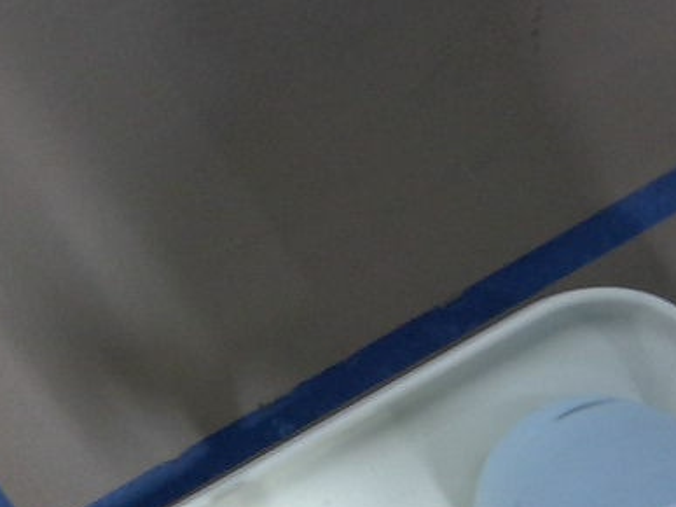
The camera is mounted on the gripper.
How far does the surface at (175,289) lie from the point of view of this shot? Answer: Its depth is about 7.6 inches.
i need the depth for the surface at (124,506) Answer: Estimated at 7.8 inches.
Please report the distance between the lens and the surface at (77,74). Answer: 7.3 inches from the camera.
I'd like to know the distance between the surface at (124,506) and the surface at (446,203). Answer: roughly 4.2 inches
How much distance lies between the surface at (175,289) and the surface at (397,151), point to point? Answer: Somewhere around 2.4 inches.
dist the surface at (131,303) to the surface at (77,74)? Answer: roughly 2.1 inches
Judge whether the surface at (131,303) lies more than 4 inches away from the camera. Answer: yes
